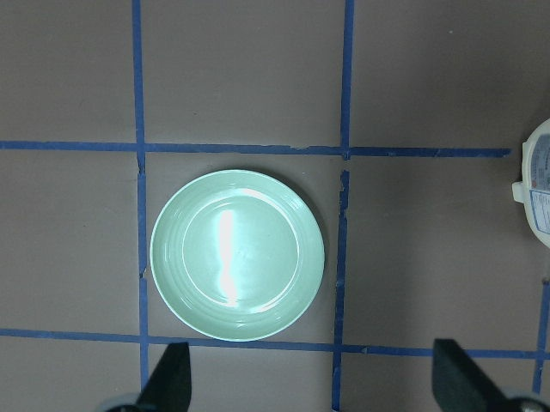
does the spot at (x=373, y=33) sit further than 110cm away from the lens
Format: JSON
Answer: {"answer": false}
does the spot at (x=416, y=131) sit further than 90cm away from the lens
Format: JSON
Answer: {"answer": false}
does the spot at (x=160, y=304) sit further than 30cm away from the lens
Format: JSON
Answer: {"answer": true}
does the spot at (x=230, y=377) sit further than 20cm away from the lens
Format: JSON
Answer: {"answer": true}
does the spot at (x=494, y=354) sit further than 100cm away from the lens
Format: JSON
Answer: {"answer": false}
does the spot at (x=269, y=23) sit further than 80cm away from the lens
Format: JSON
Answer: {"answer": false}
